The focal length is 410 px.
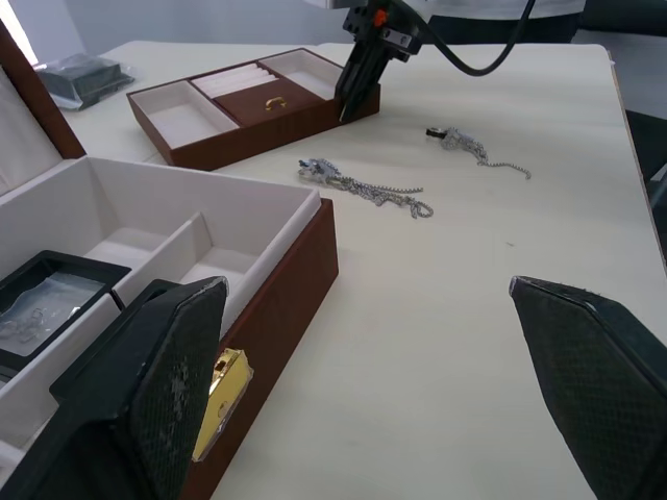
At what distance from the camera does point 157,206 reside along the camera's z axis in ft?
0.831

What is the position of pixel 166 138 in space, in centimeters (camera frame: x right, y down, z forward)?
(-16.3, -10.8, 39.2)

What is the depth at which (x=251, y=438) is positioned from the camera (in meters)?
0.165

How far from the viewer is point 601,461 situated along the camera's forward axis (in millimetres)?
69

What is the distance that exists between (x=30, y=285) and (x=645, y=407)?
0.890 ft

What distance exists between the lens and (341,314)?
21.3 centimetres

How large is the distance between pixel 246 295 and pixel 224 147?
0.223 metres

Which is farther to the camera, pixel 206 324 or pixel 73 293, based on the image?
pixel 73 293

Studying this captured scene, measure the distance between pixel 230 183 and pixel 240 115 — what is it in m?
0.174

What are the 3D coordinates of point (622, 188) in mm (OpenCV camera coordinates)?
(196, -42, 277)

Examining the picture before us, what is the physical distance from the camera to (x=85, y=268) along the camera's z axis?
0.742ft

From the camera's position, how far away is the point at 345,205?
292 millimetres

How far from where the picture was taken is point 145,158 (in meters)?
0.377

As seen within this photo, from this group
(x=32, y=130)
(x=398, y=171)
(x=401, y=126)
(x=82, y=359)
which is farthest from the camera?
(x=401, y=126)

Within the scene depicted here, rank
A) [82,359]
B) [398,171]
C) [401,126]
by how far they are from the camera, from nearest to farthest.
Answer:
[82,359], [398,171], [401,126]

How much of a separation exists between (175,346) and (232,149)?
303 mm

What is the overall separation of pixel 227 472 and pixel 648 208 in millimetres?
284

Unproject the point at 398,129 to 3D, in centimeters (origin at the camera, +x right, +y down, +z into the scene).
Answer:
(5.8, -11.1, 37.9)

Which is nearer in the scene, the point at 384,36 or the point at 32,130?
the point at 32,130

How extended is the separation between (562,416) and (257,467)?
4.62 inches

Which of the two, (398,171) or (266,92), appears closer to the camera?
(398,171)

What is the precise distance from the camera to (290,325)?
18.5cm

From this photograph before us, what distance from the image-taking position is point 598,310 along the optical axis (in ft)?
0.236
